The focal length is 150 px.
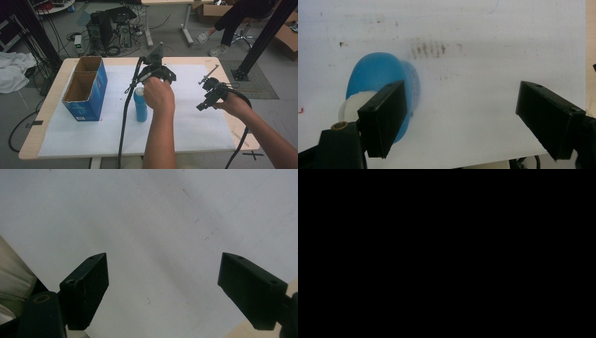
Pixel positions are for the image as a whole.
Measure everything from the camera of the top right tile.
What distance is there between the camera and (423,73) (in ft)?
0.944

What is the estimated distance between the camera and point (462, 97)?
30.1 cm

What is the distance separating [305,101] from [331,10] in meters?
0.163

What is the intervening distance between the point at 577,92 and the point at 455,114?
27.4 centimetres

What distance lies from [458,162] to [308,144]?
0.906ft

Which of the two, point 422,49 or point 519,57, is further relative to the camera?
point 519,57

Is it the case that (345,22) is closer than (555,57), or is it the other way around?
(345,22)

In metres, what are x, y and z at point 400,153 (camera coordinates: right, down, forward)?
(-0.089, 0.131, 0.293)

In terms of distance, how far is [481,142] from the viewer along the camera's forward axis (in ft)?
1.024

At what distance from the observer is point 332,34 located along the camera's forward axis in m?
0.264

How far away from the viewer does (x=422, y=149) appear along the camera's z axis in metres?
0.298

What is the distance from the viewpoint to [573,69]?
327mm

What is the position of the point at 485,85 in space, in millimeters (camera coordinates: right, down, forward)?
(76, 1, 305)

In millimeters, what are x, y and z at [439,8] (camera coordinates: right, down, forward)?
(-14, -140, 284)

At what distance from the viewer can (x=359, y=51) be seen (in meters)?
0.271

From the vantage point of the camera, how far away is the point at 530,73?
315mm

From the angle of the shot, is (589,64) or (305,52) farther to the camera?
(589,64)

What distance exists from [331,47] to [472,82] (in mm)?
261

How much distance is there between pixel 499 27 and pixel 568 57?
0.543 ft

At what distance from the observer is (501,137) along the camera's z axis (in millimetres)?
317

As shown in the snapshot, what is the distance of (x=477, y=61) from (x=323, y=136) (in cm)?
27.1
